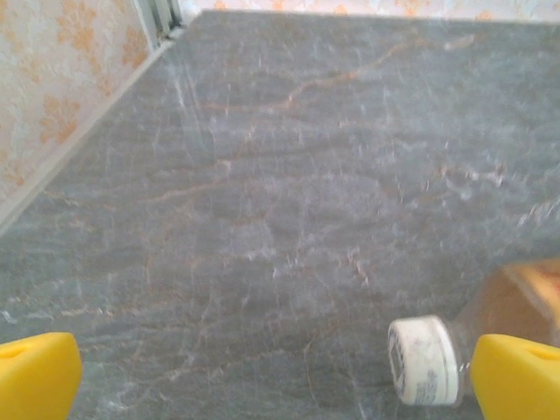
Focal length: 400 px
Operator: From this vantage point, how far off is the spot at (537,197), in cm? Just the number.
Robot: 23.6
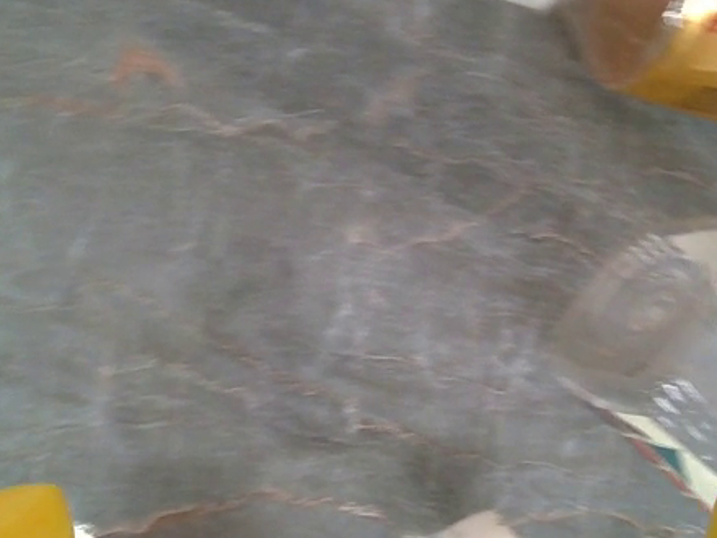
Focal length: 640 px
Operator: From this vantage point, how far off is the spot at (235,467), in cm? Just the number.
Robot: 19.3
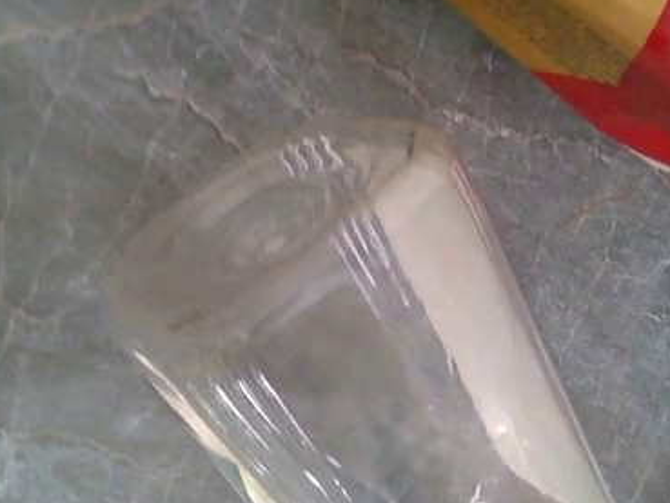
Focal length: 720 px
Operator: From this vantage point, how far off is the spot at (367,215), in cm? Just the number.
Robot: 10.5
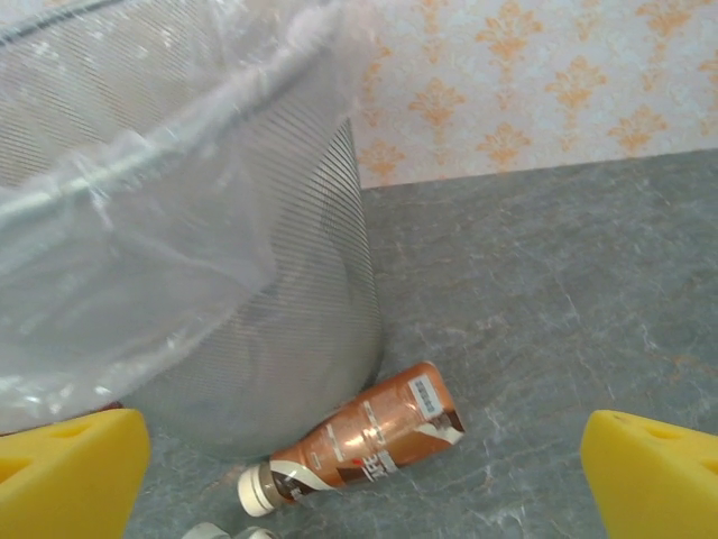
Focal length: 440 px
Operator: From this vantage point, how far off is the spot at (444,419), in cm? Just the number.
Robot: 28.9
